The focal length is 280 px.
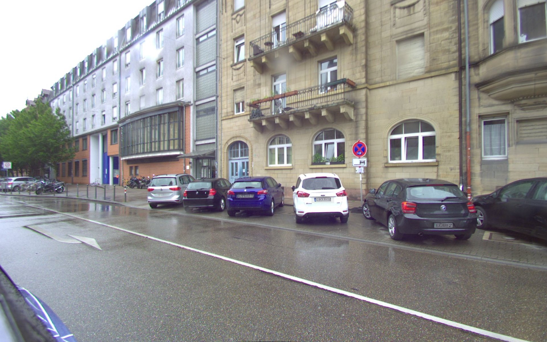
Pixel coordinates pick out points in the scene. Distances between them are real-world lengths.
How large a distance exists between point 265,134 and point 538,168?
41.1 feet

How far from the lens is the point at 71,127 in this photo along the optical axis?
151 ft

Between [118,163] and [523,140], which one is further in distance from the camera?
[118,163]

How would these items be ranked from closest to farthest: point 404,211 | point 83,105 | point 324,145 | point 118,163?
point 404,211 < point 324,145 < point 118,163 < point 83,105

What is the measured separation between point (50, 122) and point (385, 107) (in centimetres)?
4212

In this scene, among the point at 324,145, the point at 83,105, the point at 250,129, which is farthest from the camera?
the point at 83,105

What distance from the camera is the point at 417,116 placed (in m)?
12.4

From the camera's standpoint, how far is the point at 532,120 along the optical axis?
1012 cm

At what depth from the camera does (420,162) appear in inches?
483

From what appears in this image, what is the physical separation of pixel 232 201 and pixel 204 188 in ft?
7.29

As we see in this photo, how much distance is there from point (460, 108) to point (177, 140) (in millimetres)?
21123

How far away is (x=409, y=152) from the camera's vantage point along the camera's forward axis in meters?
12.8

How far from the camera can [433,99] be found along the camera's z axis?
12.0 m

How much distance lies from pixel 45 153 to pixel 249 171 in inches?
1318

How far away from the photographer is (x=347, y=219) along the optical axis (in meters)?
8.54

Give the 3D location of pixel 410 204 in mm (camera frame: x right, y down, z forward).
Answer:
(3182, 752, 6383)

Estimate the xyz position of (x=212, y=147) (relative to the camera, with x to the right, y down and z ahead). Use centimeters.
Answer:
(-449, -173, 2246)

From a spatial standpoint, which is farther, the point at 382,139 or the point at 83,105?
the point at 83,105

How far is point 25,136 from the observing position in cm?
3620

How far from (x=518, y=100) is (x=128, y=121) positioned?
3054 centimetres

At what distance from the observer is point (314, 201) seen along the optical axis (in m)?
8.60

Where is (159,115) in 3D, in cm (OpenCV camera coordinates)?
(-986, -478, 2562)

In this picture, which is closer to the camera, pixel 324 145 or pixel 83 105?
pixel 324 145
